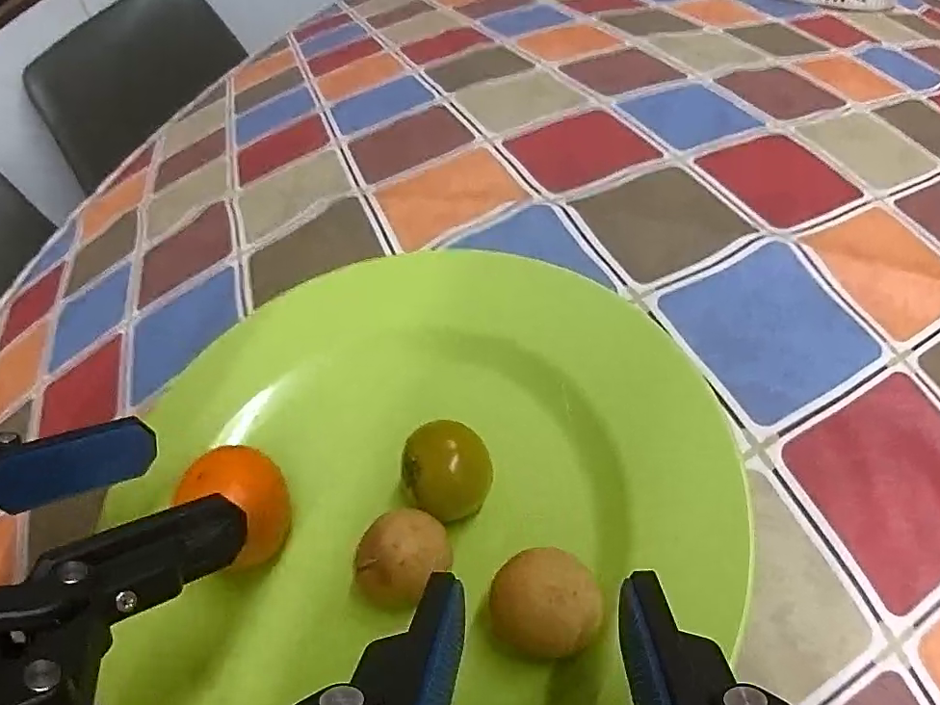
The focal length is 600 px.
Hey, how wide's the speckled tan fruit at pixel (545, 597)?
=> 2.8 centimetres, roughly.
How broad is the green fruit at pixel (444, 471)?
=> The green fruit at pixel (444, 471): about 2.7 centimetres.
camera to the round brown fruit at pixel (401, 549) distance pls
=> Approximately 15.0 centimetres.
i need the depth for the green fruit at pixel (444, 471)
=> About 16.0 centimetres.
